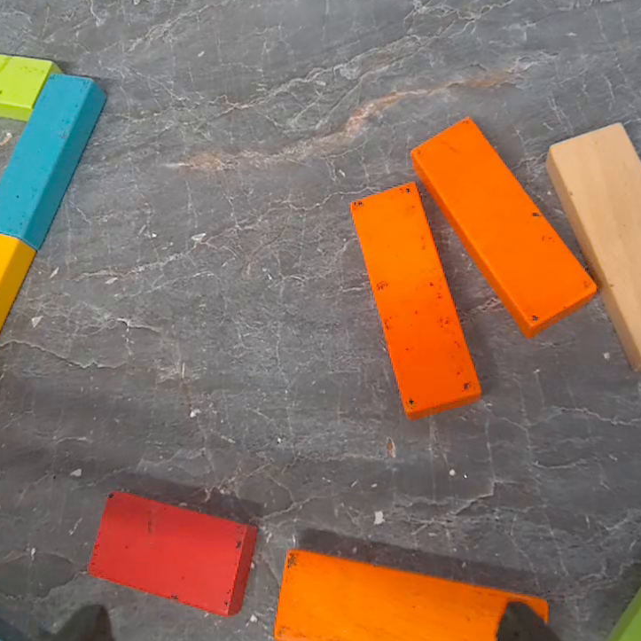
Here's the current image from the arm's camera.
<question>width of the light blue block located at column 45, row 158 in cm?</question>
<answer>3.4 cm.</answer>
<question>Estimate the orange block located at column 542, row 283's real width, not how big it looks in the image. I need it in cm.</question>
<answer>3.2 cm.</answer>
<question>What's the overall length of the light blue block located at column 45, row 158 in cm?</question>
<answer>8.9 cm.</answer>
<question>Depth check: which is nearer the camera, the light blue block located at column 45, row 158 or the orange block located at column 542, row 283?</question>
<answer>The orange block.</answer>
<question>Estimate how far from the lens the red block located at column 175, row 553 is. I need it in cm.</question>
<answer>22.7 cm.</answer>
